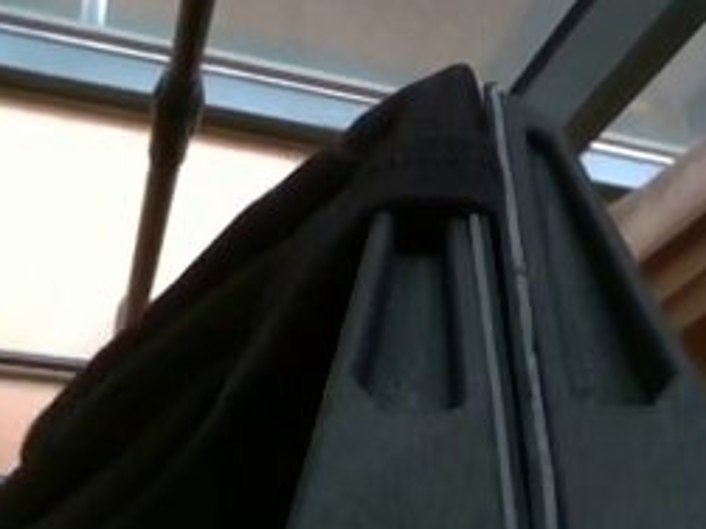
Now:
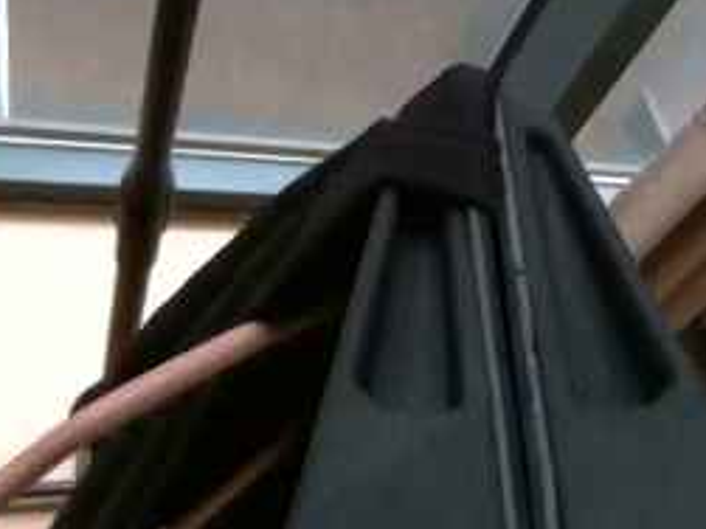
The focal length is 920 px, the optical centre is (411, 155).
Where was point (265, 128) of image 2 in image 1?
[331, 64]
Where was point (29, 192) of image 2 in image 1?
[104, 95]
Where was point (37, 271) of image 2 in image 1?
[103, 169]
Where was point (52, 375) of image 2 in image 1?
[103, 266]
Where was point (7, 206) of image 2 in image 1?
[82, 105]
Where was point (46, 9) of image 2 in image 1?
out of view
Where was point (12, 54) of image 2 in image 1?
out of view
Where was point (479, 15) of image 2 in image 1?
out of view
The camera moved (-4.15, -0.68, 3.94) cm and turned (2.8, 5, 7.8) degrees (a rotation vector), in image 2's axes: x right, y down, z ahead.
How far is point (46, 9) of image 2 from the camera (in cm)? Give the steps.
In image 1: out of view, so can't triangulate
Estimated depth ≈ 116.3 cm
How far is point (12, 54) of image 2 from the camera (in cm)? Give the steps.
In image 1: out of view, so can't triangulate
Estimated depth ≈ 120.8 cm
